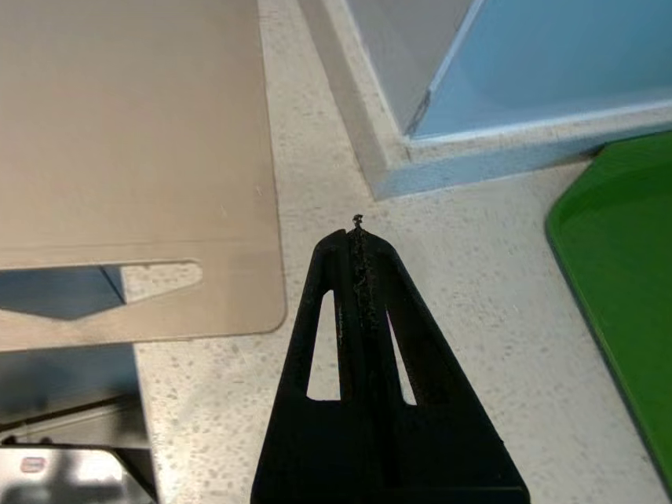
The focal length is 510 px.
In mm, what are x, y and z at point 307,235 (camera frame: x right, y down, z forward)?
(-19, -10, 327)

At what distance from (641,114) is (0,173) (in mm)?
422

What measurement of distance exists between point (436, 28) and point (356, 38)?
92mm

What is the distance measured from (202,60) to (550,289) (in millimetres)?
286

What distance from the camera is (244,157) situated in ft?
1.109

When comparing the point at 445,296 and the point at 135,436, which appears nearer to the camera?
the point at 445,296

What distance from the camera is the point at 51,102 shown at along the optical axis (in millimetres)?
329

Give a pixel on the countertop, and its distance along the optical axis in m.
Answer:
[468, 334], 0.319 m

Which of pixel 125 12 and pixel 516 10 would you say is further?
pixel 125 12

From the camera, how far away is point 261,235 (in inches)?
12.54

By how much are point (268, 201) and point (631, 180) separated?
250 millimetres

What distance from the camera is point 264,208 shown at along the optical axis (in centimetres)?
32.6

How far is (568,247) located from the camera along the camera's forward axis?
356 mm

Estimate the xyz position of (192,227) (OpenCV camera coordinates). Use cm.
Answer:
(-8.9, -1.5, 31.3)

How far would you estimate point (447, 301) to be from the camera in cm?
32.5

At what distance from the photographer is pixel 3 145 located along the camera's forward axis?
0.312m

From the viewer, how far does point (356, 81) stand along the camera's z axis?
1.069 ft

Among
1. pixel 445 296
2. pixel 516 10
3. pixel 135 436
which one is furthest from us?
pixel 135 436
